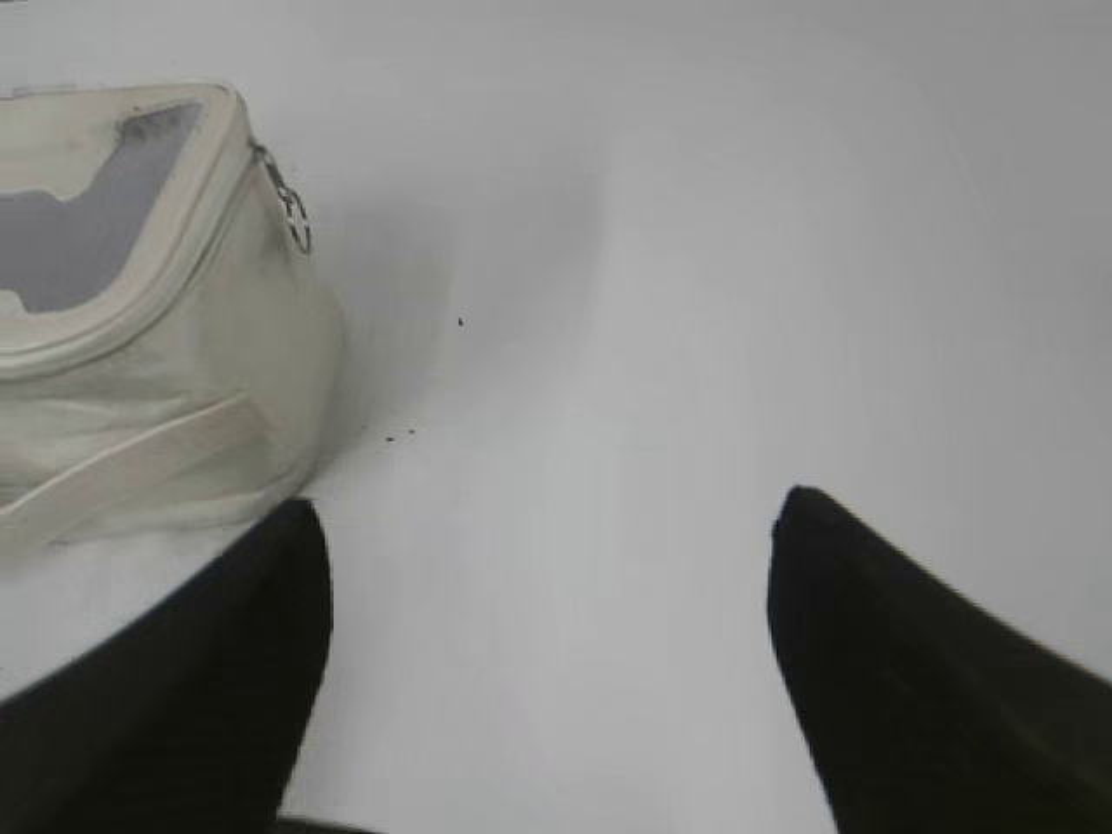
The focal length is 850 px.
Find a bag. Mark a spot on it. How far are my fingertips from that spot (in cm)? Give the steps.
Where the fingertips would meet: at (551, 563), depth ≈ 12.1 cm
Bag: at (171, 334), depth ≈ 28.8 cm
Forward = object depth - fingertip depth = 28.8 - 12.1 = 16.7 cm
Right of the fingertips ≈ -12.9 cm
Down from the fingertips ≈ -4.2 cm
Straight-line distance = sqrt(forward^2 + right^2 + down^2) = sqrt(16.7^2 + (-12.9)^2 + (-4.2)^2) = 21.5 cm
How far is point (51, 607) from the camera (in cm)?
38.6
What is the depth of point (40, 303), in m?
0.29
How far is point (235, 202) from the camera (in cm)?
31.5
